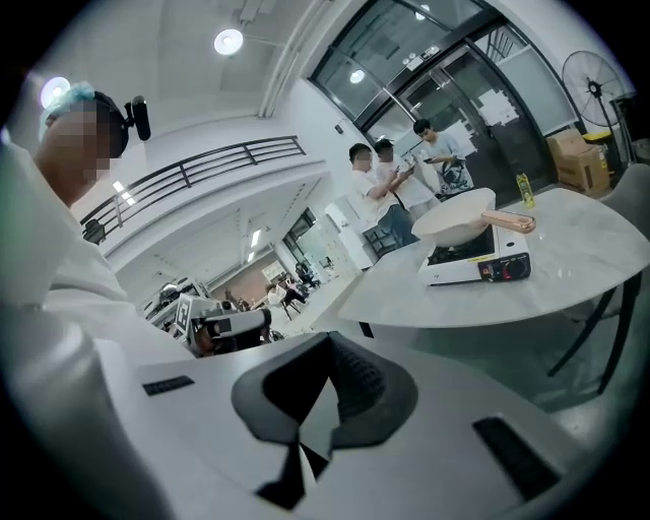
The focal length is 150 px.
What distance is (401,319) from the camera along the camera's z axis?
0.437 meters

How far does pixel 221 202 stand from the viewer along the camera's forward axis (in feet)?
6.485

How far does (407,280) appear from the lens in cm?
60.3

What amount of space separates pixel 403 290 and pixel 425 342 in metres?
0.835

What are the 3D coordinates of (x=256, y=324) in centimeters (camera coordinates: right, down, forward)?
(-10.4, 9.1, 19.7)

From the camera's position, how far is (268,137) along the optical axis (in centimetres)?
277.5

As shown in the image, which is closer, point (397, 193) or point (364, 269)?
point (397, 193)

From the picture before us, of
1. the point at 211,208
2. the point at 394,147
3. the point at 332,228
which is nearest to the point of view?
the point at 211,208

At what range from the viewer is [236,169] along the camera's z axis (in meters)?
2.258

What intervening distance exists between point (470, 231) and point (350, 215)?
313.2cm

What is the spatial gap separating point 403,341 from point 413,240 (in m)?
0.936

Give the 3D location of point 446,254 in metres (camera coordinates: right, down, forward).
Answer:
(0.377, -0.021, 0.427)

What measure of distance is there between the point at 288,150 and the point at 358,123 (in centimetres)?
159.4

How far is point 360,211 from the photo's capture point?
3.274 m

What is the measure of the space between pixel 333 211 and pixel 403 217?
2.238 m

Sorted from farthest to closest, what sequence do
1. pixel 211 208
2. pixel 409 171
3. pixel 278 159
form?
pixel 278 159, pixel 211 208, pixel 409 171

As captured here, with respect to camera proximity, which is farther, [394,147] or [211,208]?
[394,147]

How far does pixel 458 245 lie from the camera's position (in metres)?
0.382

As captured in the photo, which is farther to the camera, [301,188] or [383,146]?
[301,188]

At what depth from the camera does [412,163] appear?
1932 millimetres

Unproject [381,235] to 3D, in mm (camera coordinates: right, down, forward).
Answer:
(1145, -569, 3277)

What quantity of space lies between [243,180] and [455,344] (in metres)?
3.295

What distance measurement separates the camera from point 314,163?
3039mm
